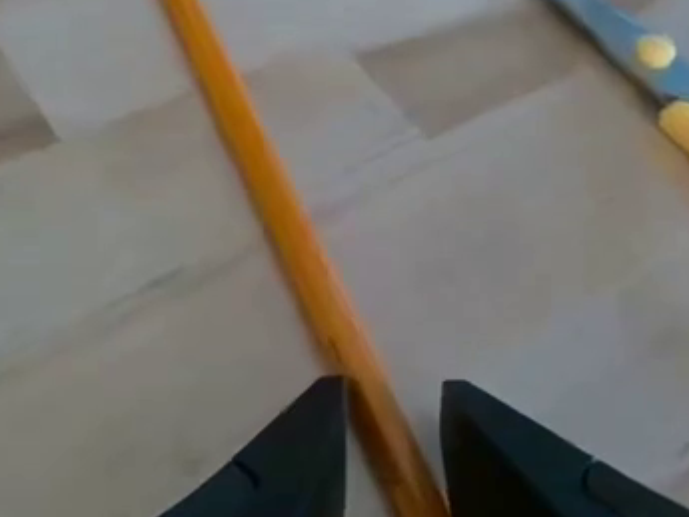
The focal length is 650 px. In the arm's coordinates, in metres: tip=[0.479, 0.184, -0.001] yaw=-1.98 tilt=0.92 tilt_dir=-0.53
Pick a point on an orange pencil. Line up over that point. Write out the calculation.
Orange pencil: at (400, 470)
Where the gripper would land: (400, 412)
Offset right in the picture ≈ 0.000 m
Offset up in the picture ≈ -0.010 m
Picture right, in the arm's axes = (cos(yaw), sin(yaw)) = (cos(-1.98), sin(-1.98)) = (-0.398, -0.917)
Picture up, in the arm's axes = (-sin(yaw), cos(yaw)) = (0.917, -0.398)
Move = offset right × picture right + offset up × picture up = 0.000 × (-0.398, -0.917) + (-0.010) × (0.917, -0.398) = (-0.009, 0.004) m
Target = tip + move = (0.479, 0.184) + (-0.009, 0.004) = (0.470, 0.188) m
Length of the move = √((-0.009)² + 0.004²) = 0.010 m
Lined up already (within 0.02 m)? 0.010 < 0.02, so yes
